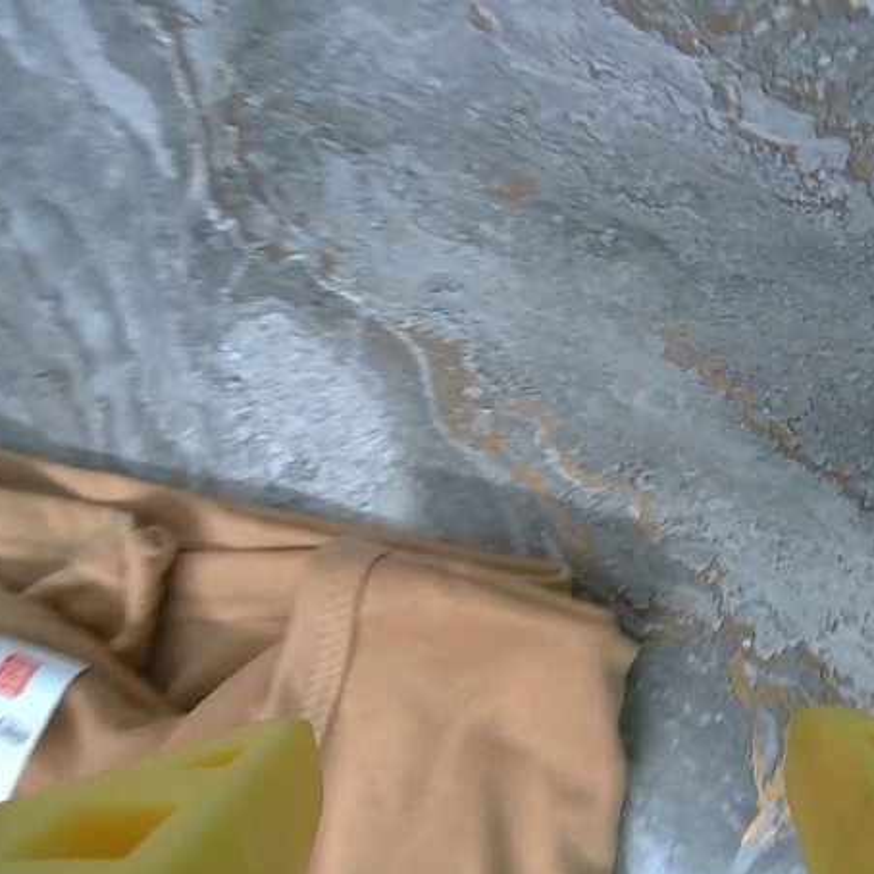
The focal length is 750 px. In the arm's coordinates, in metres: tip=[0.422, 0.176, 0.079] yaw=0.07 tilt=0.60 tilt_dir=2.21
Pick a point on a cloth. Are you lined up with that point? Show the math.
Cloth: at (457, 688)
Where the gripper would land if lowered vertically: (654, 656)
Offset right in the picture ~ -0.038 m
Offset up in the picture ~ -0.006 m
Picture right, in the arm's axes = (cos(yaw), sin(yaw)) = (cos(0.07), sin(0.07)) = (0.998, 0.070)
Picture up, in the arm's axes = (-sin(yaw), cos(yaw)) = (-0.070, 0.998)
Move = offset right * picture right + offset up * picture up = -0.038 * (0.998, 0.070) + (-0.006) * (-0.070, 0.998) = (-0.038, -0.009) m
New position = tip + move = (0.422, 0.176) + (-0.038, -0.009) = (0.384, 0.167) m
Length of the move = sqrt((-0.038)**2 + (-0.009)**2) = 0.039 m
Lined up (within 0.02 m)? 0.039 >= 0.02, so no
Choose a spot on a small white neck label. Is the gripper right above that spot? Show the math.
Small white neck label: at (8, 684)
Where the gripper would land if lowered vertically: (654, 656)
Offset right in the picture ~ -0.131 m
Offset up in the picture ~ -0.006 m
Picture right, in the arm's axes = (cos(yaw), sin(yaw)) = (cos(0.07), sin(0.07)) = (0.998, 0.070)
Picture up, in the arm's axes = (-sin(yaw), cos(yaw)) = (-0.070, 0.998)
Move = offset right * picture right + offset up * picture up = -0.131 * (0.998, 0.070) + (-0.006) * (-0.070, 0.998) = (-0.130, -0.015) m
New position = tip + move = (0.422, 0.176) + (-0.130, -0.015) = (0.292, 0.161) m
Length of the move = sqrt((-0.130)**2 + (-0.015)**2) = 0.131 m
Lined up (within 0.02 m)? 0.131 >= 0.02, so no
